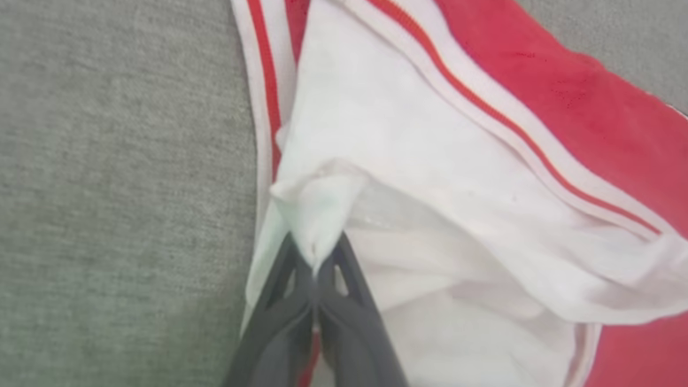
How much distance separates the camera from pixel <577, 42> (mm)? No need to be exact.

200 mm.

What is the distance between the camera and pixel <660, 30> (mm)? No need to be exact.

241 mm.

Which is farther away in this picture, pixel <634, 112> or pixel <106, 313>?

Pixel <634, 112>.

What's the distance from my viewpoint to pixel <495, 8> (mm)? No need to be exact.

172 mm.

What's the length of the vector from pixel <660, 30> to pixel <577, 42> (mm)? No need to be exact.

83 mm.

Under 200 mm from the camera, pixel <55, 166>?

Yes.

